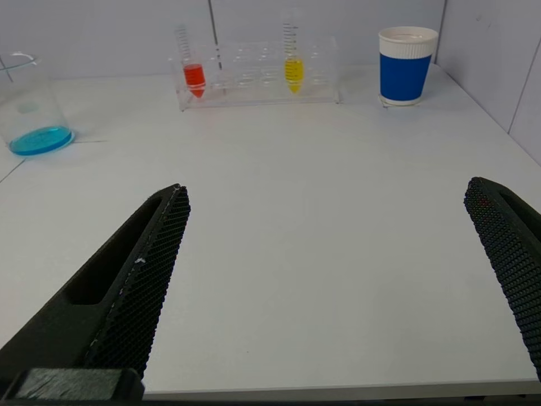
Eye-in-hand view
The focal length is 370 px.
Operator: Judging by the image, how wide do you think the cup at (407, 43) is?
Options: 2.5 inches | 0.8 inches | 1.4 inches
Robot: 2.5 inches
Operator: How much distance separates the camera from the cup at (407, 43)?
Options: 28.7 inches | 18.1 inches
Robot: 18.1 inches
Operator: What does the cup at (407, 43) measure lengthwise?
Options: 6.7 inches | 4.3 inches
Robot: 4.3 inches
